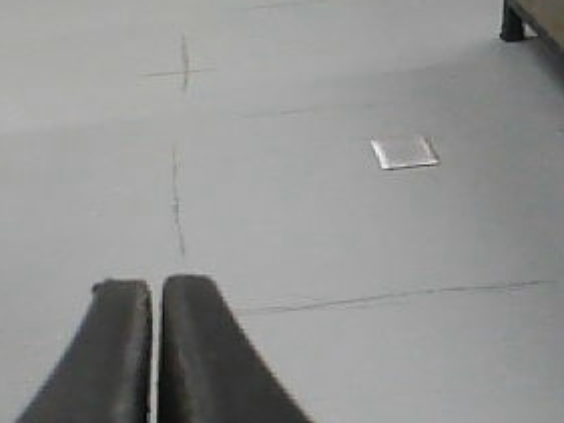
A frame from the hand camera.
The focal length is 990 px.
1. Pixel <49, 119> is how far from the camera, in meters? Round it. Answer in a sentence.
It's roughly 2.3 m from the lens.
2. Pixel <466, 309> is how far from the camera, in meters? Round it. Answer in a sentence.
It's roughly 1.6 m from the lens.
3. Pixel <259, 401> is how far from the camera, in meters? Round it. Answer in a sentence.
It's roughly 0.1 m from the lens.
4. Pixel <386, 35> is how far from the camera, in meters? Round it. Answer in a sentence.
It's roughly 2.6 m from the lens.
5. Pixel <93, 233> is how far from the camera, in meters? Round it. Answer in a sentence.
It's roughly 1.9 m from the lens.
